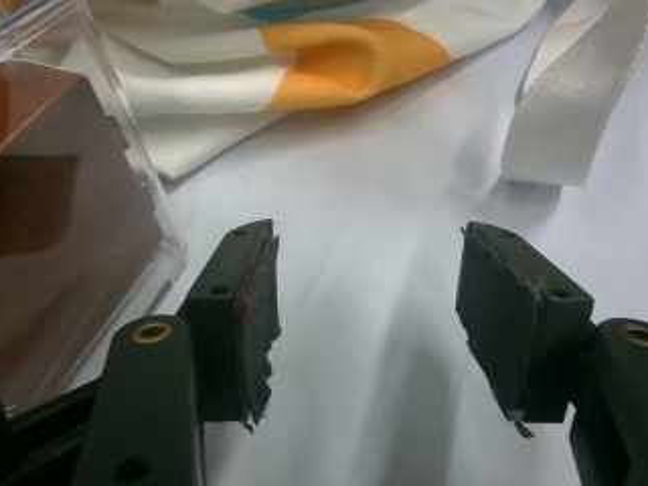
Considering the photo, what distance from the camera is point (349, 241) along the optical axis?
0.139 m

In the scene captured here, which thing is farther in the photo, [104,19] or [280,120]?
[280,120]

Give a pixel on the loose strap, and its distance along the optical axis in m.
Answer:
(586, 96), 0.107 m

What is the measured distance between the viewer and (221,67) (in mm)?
141

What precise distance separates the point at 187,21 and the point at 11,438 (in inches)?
4.76

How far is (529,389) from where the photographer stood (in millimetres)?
72

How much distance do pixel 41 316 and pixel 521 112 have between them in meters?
0.129

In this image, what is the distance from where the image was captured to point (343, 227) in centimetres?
14.2

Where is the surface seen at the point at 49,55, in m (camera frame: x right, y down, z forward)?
(-0.045, -0.031, 0.072)

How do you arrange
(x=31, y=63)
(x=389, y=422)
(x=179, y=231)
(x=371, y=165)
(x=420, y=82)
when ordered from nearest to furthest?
(x=31, y=63), (x=389, y=422), (x=179, y=231), (x=371, y=165), (x=420, y=82)

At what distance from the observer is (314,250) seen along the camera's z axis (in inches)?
5.37

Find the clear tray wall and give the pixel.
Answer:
(116,152)

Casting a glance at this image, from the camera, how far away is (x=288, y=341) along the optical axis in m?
0.119

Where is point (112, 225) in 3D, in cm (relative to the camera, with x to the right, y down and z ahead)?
(-5.1, -0.4, 10.5)

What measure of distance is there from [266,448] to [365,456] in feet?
0.077

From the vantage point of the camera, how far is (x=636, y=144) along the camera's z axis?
167 millimetres

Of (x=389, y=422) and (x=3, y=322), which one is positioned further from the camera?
(x=389, y=422)

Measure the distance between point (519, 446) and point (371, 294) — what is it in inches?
2.09

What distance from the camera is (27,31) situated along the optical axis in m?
0.063
